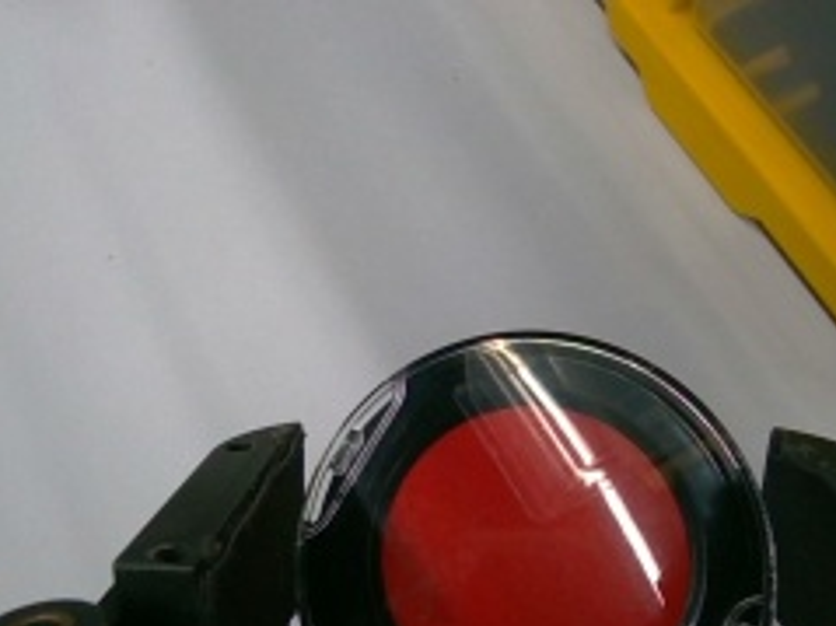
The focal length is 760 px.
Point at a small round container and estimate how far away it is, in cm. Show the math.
Location: (536, 550)
Opposite edges: (299, 573), (771, 573)
Size in pixels = 771 - 299 = 472 px
Physical size ≈ 5.1 cm
Distance from the camera = focal length × physical size / size in pixels = 760 × 5.1 / 472 = 8.2 cm
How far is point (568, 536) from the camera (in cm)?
8.3
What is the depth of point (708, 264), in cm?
23.1
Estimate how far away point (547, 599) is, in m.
0.081
